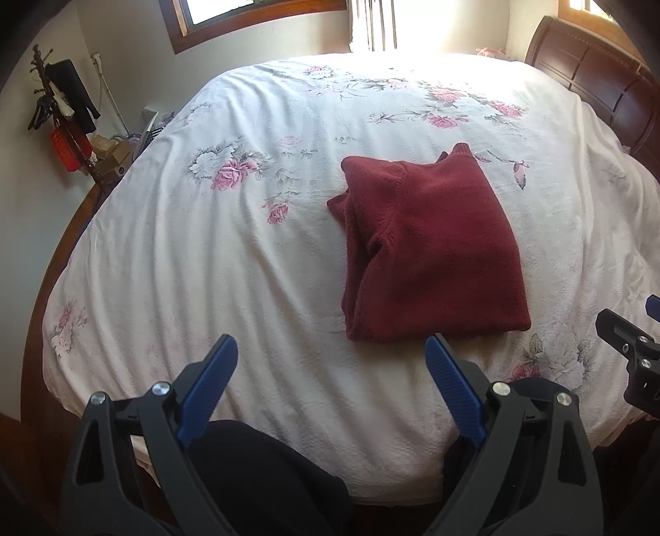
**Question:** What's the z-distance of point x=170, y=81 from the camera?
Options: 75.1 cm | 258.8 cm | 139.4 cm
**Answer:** 139.4 cm

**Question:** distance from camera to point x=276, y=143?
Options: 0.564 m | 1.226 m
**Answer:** 0.564 m

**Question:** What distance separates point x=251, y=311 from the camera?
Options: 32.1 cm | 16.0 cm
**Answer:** 32.1 cm

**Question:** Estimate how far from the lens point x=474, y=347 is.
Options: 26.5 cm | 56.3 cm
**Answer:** 26.5 cm

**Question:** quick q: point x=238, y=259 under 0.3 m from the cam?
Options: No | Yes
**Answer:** No

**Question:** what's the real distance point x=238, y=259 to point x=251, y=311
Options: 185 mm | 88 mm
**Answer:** 88 mm

